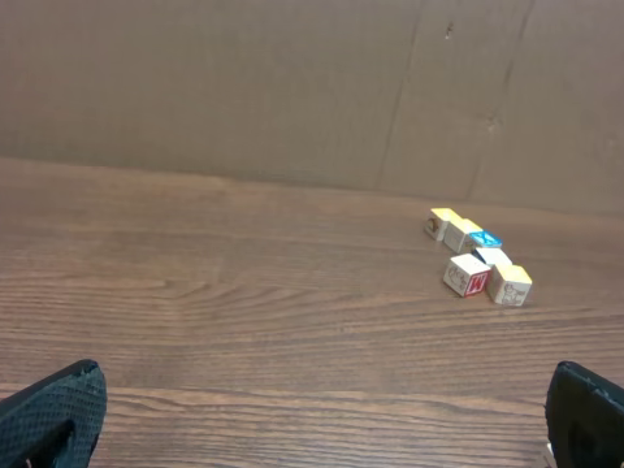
Operator: Camera distance of point [495, 164]?
Robot: Somewhere near 63.2 centimeters.
Operator: Estimate the distance from the camera to point [463, 310].
Robot: 40.9 centimeters or so.
Operator: Which sits closer to the camera, point [492, 349] or point [368, 423], in this frame?
Robot: Point [368, 423] is nearer the lens.
Operator: Distance of point [95, 281] from camera < 20 centimeters?
Robot: No
Operator: Let me know the depth of point [433, 447].
Robot: 27.4 centimeters, roughly.
Operator: Please tell me the depth of point [160, 338] as seen from the camera.
Robot: Close to 32.8 centimeters.
